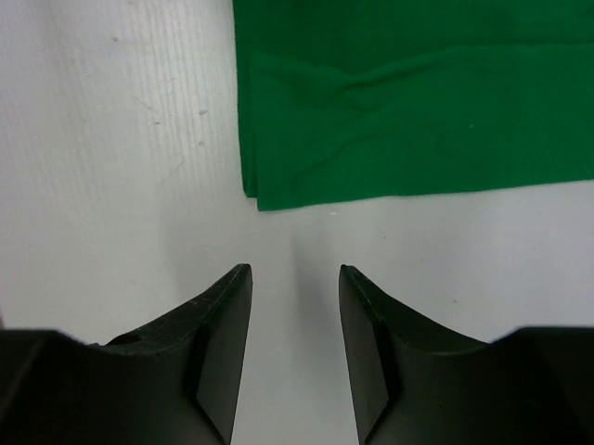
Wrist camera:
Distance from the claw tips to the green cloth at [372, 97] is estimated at four inches.
